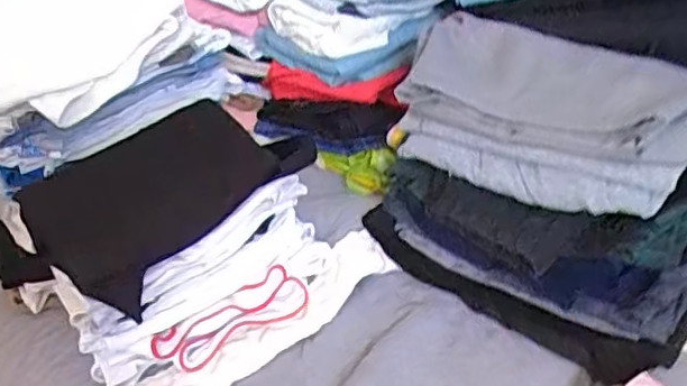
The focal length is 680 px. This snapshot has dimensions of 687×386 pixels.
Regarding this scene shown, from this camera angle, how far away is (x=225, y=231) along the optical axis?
0.57m

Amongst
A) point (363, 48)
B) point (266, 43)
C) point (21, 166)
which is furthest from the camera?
point (266, 43)

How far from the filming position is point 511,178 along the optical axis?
1.750 feet

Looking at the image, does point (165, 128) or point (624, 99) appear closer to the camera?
point (624, 99)

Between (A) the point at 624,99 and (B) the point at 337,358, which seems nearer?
(A) the point at 624,99

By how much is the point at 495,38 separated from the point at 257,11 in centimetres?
34.6

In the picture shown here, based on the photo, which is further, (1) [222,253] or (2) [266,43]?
(2) [266,43]

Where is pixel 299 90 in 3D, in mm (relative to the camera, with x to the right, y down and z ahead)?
(-51, -117, 768)

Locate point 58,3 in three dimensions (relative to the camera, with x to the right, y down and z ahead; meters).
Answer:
(-0.328, -0.218, 0.766)

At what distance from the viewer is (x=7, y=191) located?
0.65 meters

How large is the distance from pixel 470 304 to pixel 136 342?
0.28 m

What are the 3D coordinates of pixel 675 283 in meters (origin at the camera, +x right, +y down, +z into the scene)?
(0.251, 0.068, 0.525)

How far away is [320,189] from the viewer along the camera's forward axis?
2.392 feet

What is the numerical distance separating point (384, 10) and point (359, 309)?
0.33 metres

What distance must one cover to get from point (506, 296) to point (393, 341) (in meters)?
0.11

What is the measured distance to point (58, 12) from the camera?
0.78 m

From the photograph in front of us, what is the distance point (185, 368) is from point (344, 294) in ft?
0.50

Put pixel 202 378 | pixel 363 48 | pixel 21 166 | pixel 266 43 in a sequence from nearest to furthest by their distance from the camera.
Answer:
pixel 202 378 < pixel 21 166 < pixel 363 48 < pixel 266 43

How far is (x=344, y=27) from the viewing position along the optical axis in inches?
28.58

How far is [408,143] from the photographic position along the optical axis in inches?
23.70

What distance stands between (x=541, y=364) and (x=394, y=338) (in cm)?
11.9

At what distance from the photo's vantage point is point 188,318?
563mm

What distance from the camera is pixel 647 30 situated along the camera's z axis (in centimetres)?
57.4
